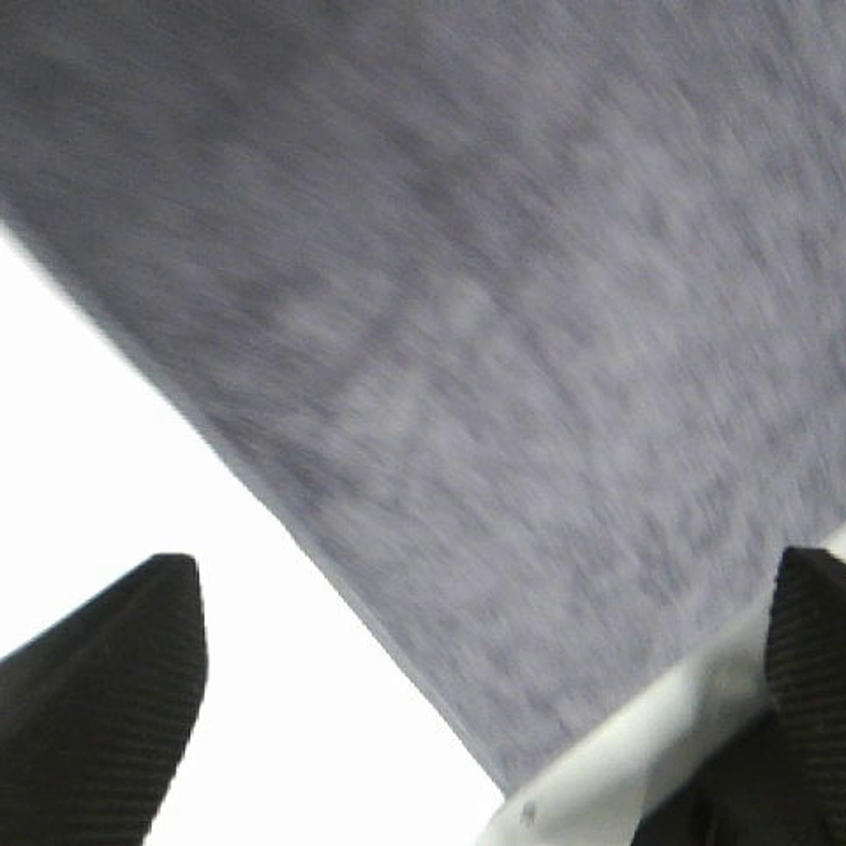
From the camera, how far is the towel located at column 580, row 351 in centimeters? Roughly is fine.
Around 28 centimeters.
